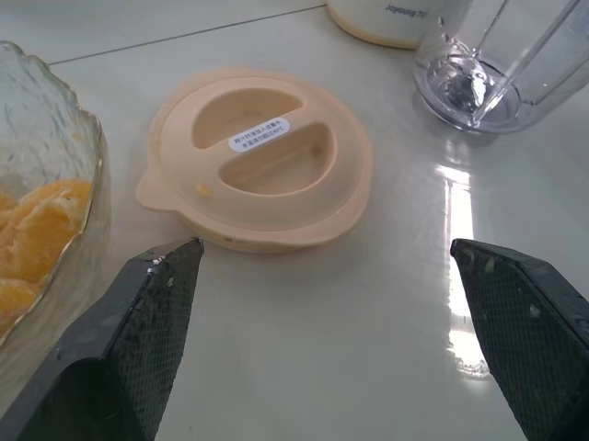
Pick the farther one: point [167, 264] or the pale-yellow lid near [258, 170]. The pale-yellow lid near [258, 170].
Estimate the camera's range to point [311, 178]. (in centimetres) 21.2 cm.
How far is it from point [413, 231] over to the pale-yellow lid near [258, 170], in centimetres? 10.2 cm.
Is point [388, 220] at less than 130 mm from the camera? No.
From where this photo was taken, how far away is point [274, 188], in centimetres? 20.7 cm.
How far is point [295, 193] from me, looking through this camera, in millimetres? 190 mm.
